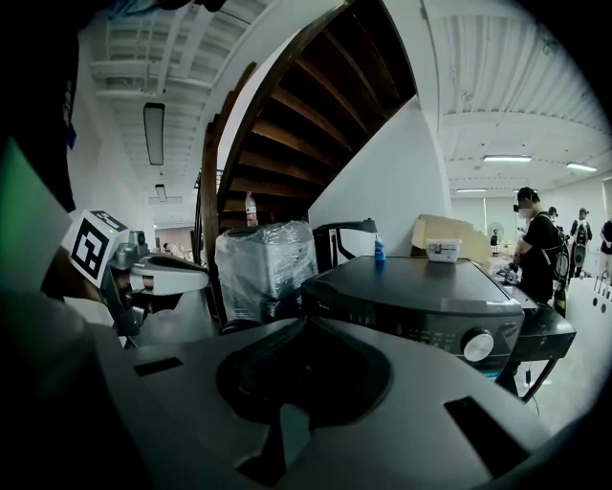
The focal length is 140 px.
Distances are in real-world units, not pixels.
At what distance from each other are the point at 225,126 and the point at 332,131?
1008mm

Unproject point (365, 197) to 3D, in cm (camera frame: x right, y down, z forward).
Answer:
(66.9, -57.1, 159.2)

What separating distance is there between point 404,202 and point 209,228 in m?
2.047

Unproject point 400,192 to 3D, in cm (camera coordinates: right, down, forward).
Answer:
(98.4, -57.5, 135.9)

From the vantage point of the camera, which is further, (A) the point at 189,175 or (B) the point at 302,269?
(A) the point at 189,175

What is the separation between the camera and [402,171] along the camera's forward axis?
4.277 ft

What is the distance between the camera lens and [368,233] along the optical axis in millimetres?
1251

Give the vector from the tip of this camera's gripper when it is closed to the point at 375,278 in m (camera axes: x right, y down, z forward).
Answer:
(0.224, 0.055, 0.336)

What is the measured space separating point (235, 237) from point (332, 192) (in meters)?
1.457

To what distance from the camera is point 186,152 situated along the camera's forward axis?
5.918ft

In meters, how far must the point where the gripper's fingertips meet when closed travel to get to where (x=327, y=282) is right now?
0.367

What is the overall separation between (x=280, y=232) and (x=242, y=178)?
2.925ft

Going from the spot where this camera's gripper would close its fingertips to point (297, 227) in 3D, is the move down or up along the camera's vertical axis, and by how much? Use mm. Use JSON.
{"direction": "up", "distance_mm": 167}

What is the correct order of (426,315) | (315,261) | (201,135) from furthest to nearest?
1. (201,135)
2. (315,261)
3. (426,315)

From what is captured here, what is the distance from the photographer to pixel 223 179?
3.770ft

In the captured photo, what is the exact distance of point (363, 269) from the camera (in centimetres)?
57.2

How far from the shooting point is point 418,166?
1196 millimetres

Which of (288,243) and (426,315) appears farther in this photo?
(288,243)

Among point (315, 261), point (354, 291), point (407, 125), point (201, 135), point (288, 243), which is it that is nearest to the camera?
point (354, 291)

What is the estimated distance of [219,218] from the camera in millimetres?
1424

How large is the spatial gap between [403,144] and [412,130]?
0.708 feet

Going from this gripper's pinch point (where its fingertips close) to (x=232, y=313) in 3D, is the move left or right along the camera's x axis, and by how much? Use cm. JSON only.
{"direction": "left", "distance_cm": 52.3}

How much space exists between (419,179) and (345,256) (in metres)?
1.143

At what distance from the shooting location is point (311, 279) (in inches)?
19.82

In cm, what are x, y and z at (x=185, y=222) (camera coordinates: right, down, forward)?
(-461.4, -88.4, 443.2)

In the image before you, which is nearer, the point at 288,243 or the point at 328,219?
the point at 288,243

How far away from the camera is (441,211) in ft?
3.771
